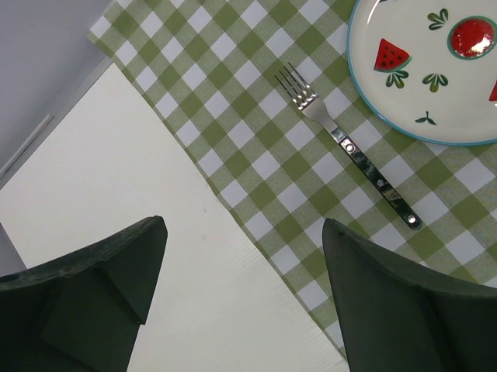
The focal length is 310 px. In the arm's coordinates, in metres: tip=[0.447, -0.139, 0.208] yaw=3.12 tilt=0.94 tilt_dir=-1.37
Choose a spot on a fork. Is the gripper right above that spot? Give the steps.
Fork: at (303, 94)
Where the gripper would land: (300, 207)
Gap right in the picture ~ 0.002 m
Gap up in the picture ~ 0.123 m
Picture right, in the arm's axes = (cos(yaw), sin(yaw)) = (cos(3.12), sin(3.12)) = (-1.000, 0.022)
Picture up, in the arm's axes = (-sin(yaw), cos(yaw)) = (-0.022, -1.000)
Move = gap right * picture right + gap up * picture up = 0.002 * (-1.000, 0.022) + 0.123 * (-0.022, -1.000) = (-0.005, -0.123) m
New position = tip + move = (0.447, -0.139) + (-0.005, -0.123) = (0.442, -0.262) m
Length of the move = sqrt((-0.005)**2 + (-0.123)**2) = 0.123 m
Lined up (within 0.02 m)? 0.123 >= 0.02, so no
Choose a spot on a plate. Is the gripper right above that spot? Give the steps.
Plate: at (423, 54)
Where the gripper would land: (300, 207)
Gap right in the picture ~ 0.121 m
Gap up in the picture ~ 0.152 m
Picture right, in the arm's axes = (cos(yaw), sin(yaw)) = (cos(3.12), sin(3.12)) = (-1.000, 0.022)
Picture up, in the arm's axes = (-sin(yaw), cos(yaw)) = (-0.022, -1.000)
Move = gap right * picture right + gap up * picture up = 0.121 * (-1.000, 0.022) + 0.152 * (-0.022, -1.000) = (-0.124, -0.149) m
New position = tip + move = (0.447, -0.139) + (-0.124, -0.149) = (0.323, -0.288) m
Length of the move = sqrt((-0.124)**2 + (-0.149)**2) = 0.194 m
Lined up (within 0.02 m)? 0.194 >= 0.02, so no
